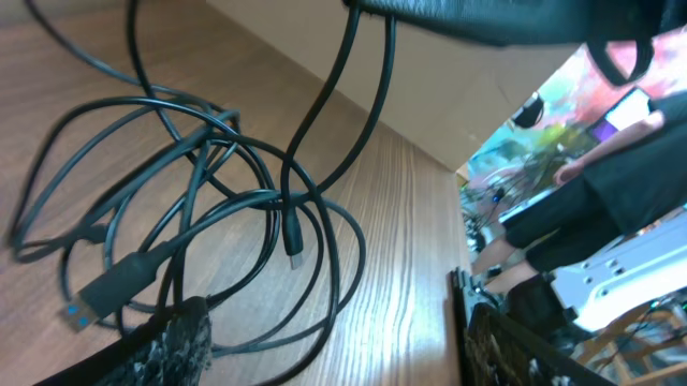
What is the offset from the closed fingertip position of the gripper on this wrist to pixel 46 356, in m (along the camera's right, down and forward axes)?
(-0.221, 0.087, 0.161)

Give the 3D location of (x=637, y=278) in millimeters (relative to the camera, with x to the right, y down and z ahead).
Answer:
(307, 88, 360)

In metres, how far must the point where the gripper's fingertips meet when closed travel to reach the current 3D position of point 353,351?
0.342

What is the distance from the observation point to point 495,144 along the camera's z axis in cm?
246.1

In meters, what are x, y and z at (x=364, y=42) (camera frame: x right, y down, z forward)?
(0.047, -0.350, 0.799)

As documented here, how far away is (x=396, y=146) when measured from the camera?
2.786 ft

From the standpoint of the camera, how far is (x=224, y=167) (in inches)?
19.08

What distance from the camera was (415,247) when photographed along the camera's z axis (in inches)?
24.09

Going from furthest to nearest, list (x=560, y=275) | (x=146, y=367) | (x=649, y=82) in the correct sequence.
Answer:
(x=649, y=82)
(x=560, y=275)
(x=146, y=367)

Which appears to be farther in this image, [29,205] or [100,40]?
[100,40]

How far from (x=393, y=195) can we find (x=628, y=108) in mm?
2161

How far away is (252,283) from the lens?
0.390m

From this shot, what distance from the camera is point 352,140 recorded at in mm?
741

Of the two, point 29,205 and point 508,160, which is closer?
point 29,205

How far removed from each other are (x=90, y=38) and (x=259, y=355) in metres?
0.516

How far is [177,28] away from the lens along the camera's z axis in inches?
25.89

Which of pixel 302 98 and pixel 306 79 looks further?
pixel 306 79

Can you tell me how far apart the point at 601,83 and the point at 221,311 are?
2564 millimetres

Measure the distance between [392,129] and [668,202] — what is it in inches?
46.92

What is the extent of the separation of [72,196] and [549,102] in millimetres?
2551

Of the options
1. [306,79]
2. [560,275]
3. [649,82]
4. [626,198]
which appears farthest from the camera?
[649,82]

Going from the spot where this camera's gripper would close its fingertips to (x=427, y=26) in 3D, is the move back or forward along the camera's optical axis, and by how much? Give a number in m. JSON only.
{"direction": "forward", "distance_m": 0.019}

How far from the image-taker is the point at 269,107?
651 millimetres

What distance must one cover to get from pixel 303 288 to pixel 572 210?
1524 mm

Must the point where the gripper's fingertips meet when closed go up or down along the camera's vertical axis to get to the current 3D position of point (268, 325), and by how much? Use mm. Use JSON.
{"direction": "down", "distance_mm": 106}

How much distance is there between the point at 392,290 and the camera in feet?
1.662

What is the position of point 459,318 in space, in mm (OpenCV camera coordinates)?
(179, 193, 536)
